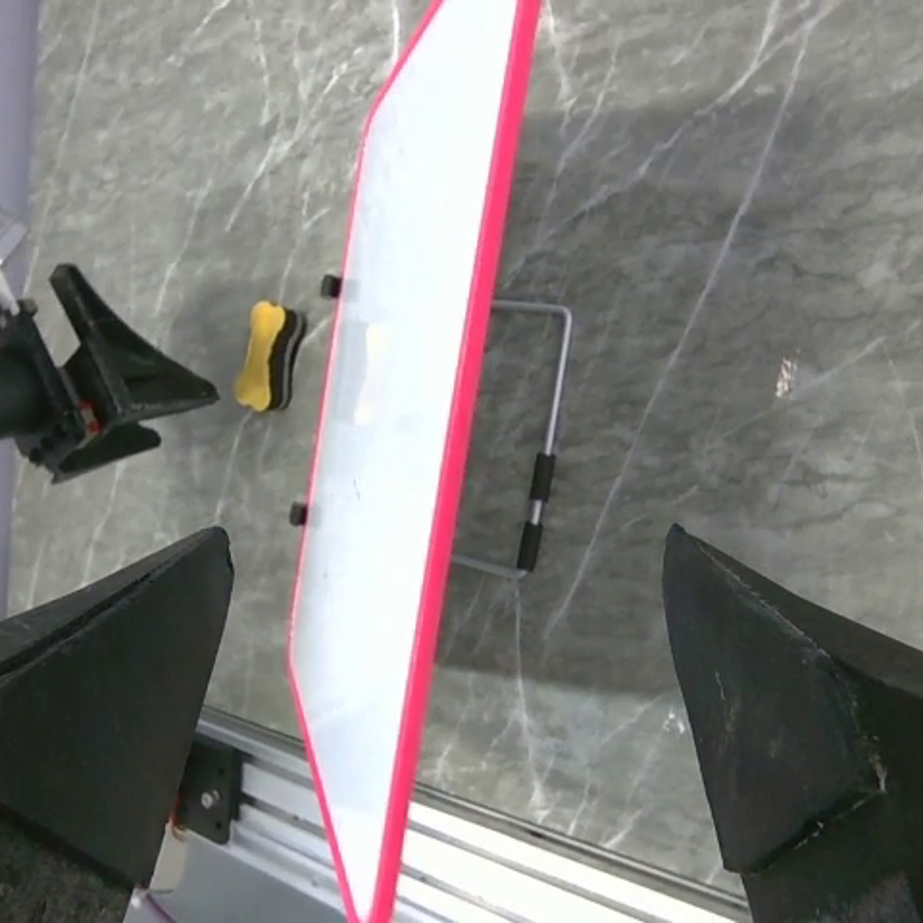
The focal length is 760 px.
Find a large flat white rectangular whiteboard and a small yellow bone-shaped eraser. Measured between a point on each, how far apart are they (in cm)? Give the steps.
Large flat white rectangular whiteboard: at (397, 443), depth ≈ 27.8 cm
Small yellow bone-shaped eraser: at (270, 356), depth ≈ 51.9 cm
Offset across the image ≈ 12.8 cm
Depth offset = 51.9 - 27.8 = 24.1 cm
Total distance = sqrt(offset across the image^2 + depth offset^2) = sqrt(12.8^2 + 24.1^2) = 27.3 cm
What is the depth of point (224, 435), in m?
0.573
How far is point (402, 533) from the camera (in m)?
0.256
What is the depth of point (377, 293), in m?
0.354
